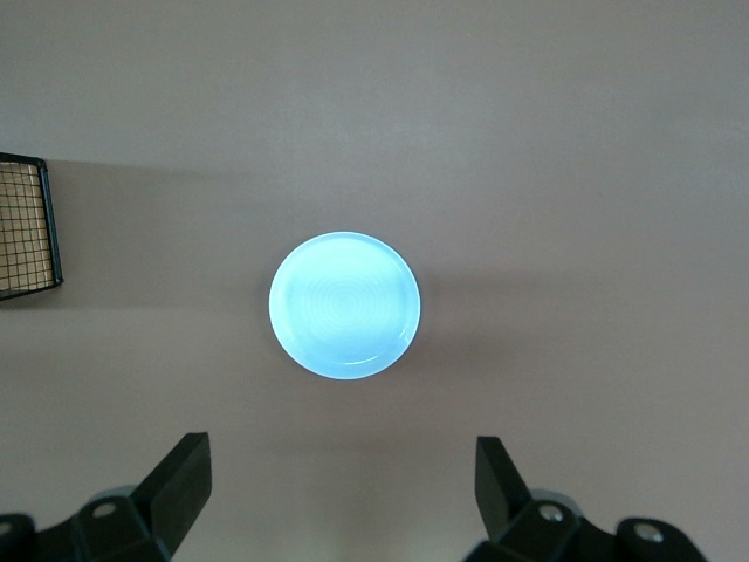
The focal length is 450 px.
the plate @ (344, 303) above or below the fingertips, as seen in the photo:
Above.
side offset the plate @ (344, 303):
2.6 centimeters to the left.
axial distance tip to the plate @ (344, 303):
40.7 centimeters.
